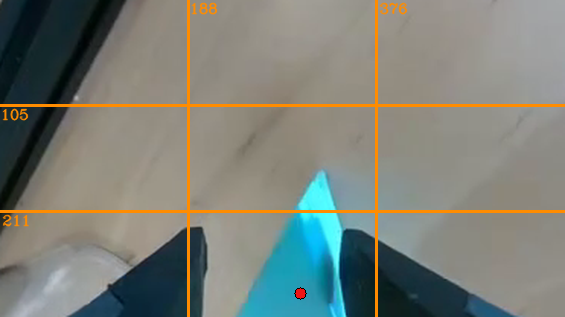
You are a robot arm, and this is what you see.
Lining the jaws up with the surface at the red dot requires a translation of 0.01 m to the right and 0.02 m down.
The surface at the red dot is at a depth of 0.13 m.
